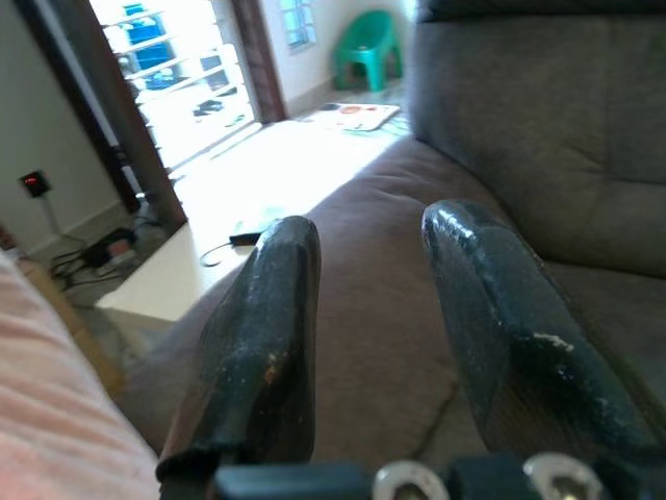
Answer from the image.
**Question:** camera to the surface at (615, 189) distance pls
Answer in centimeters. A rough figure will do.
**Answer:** 53 cm

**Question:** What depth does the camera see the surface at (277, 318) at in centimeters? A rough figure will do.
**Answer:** 6 cm

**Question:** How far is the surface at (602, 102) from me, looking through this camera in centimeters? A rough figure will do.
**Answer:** 51 cm

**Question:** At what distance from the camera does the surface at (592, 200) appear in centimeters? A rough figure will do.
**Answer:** 54 cm

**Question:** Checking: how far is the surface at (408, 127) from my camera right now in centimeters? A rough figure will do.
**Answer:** 71 cm

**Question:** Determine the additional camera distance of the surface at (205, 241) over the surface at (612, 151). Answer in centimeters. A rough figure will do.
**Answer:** 45 cm

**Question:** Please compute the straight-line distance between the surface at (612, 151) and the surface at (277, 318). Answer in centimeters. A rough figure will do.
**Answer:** 60 cm

